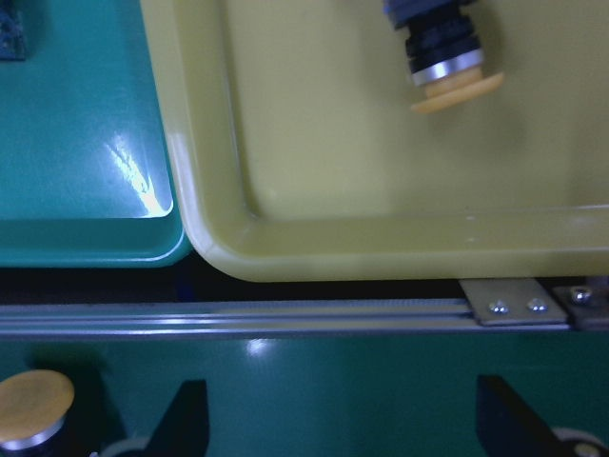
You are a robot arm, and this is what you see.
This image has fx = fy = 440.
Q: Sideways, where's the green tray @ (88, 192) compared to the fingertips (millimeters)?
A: It comes to 135 mm to the left.
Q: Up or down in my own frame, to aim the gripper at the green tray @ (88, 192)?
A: Move up.
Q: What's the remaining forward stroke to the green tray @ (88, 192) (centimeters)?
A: About 9.6 cm, forward only.
